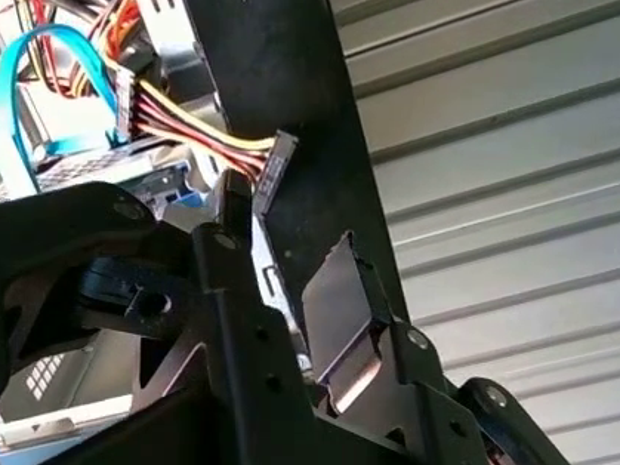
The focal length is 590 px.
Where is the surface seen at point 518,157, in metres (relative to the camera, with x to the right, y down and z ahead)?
(0.119, -0.042, 0.355)

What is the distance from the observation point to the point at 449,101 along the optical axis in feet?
1.117

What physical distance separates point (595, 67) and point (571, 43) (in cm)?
1.9

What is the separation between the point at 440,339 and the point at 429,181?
11.3 centimetres

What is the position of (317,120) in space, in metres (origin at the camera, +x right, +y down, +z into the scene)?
(0.002, -0.030, 0.164)

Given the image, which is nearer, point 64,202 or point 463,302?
point 64,202

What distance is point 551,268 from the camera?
385mm

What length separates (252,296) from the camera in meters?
0.103

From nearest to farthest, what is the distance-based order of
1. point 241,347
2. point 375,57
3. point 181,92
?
point 241,347 → point 181,92 → point 375,57

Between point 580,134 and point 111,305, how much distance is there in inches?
12.43

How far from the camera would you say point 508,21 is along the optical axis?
1.068 ft

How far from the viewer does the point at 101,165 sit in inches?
8.58

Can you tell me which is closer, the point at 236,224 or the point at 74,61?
the point at 236,224

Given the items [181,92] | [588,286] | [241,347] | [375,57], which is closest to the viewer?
[241,347]

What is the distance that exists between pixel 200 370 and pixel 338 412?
0.040 meters

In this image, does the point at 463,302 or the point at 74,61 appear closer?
the point at 74,61

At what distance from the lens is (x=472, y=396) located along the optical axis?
0.119 metres

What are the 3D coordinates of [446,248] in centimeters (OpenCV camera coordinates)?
(8.4, 1.0, 37.7)

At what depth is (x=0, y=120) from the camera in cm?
15.4

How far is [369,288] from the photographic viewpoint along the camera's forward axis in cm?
13.6

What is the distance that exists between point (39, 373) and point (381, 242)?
0.174m

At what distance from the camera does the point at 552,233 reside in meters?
0.376

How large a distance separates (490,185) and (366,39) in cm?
11.4
